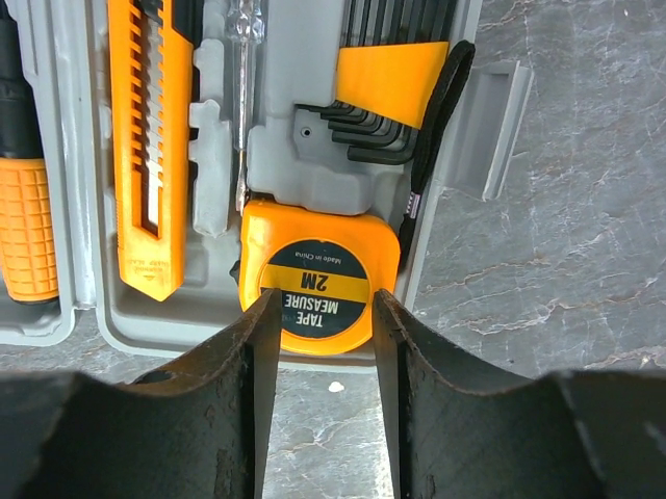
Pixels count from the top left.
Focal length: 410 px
(1) Still short of the tool kit after the jaws advance 6 cm straight ahead?
Solution: no
(2) How far to the left or right of where the gripper is pointing is the tool kit? Measure in cm.
Solution: 3.6 cm to the left
(3) In this image, is the screwdriver located at (26, 231) less than 7 cm from the tips of the fingers?
Solution: no
